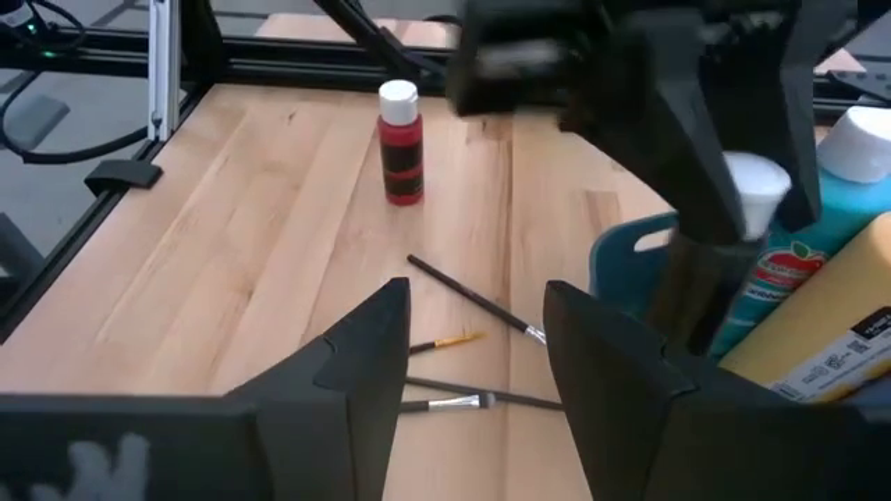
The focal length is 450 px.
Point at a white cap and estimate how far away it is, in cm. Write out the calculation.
Position in the image: (397, 92)
Opposite edges: (380, 102), (416, 102)
Span in pixels = 416 − 380 = 36 px
Real span ≈ 2.6 cm
Distance = focal length × real span ÷ span in pixels = 450 × 2.6 ÷ 36 = 32.5 cm
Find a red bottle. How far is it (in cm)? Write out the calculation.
Position in the image: (400, 130)
Opposite edges: (394, 81), (408, 203)
Span in pixels = √((408 − 394)² + (203 − 81)²) = 123 px
Real span ≈ 9.7 cm
Distance = focal length × real span ÷ span in pixels = 450 × 9.7 ÷ 123 = 35.5 cm
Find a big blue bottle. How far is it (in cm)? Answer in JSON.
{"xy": [855, 146], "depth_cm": 19.0}
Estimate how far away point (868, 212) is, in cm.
19.3
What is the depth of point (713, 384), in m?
0.061
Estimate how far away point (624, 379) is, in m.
0.069
